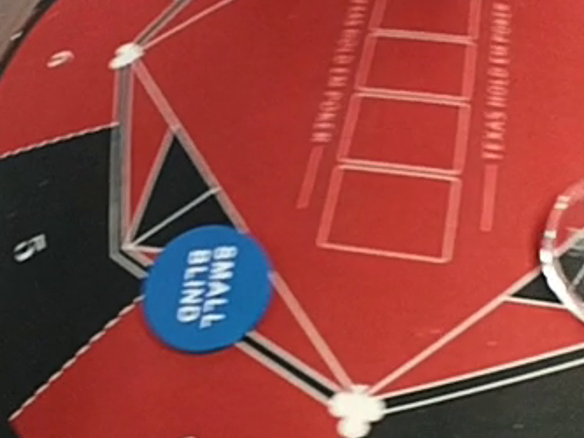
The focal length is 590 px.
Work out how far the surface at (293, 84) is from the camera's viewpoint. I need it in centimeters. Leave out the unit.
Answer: 25.3
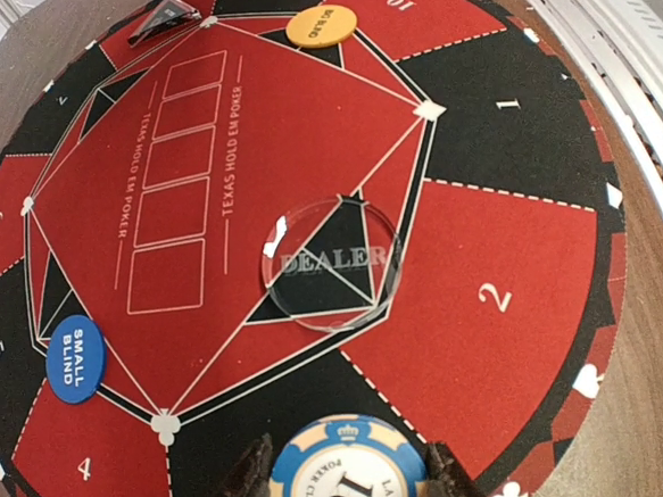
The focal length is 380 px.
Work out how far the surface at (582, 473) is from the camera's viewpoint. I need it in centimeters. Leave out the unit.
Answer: 11.6
